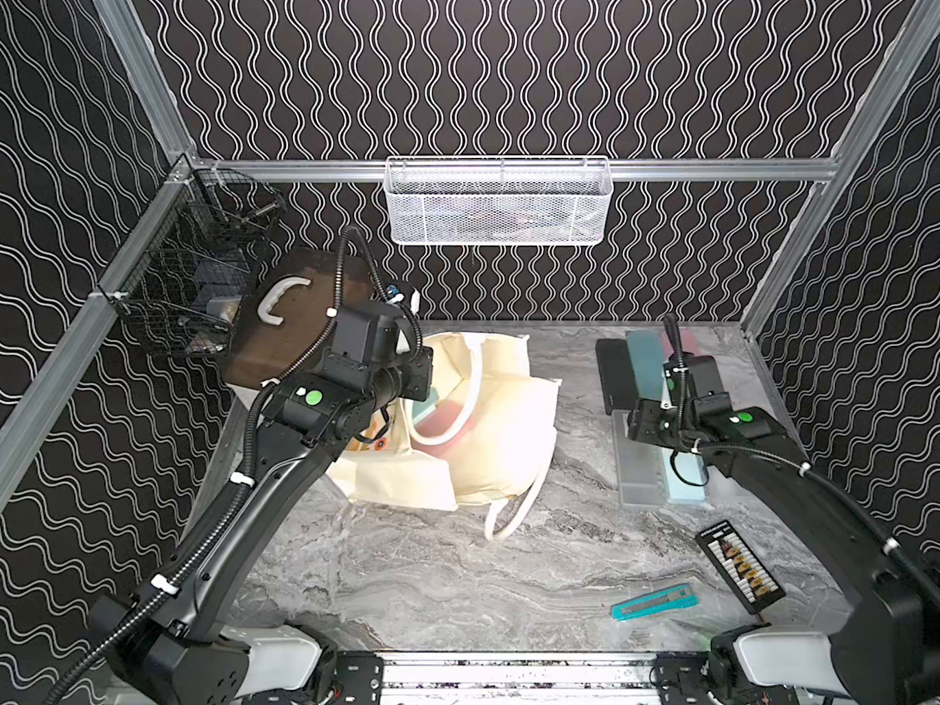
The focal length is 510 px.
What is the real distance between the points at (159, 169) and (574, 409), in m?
0.891
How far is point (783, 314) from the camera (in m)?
1.152
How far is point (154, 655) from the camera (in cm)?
37.6
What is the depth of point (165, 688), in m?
0.377
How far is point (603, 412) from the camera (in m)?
1.070
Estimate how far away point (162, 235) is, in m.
0.820
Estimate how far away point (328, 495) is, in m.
0.954
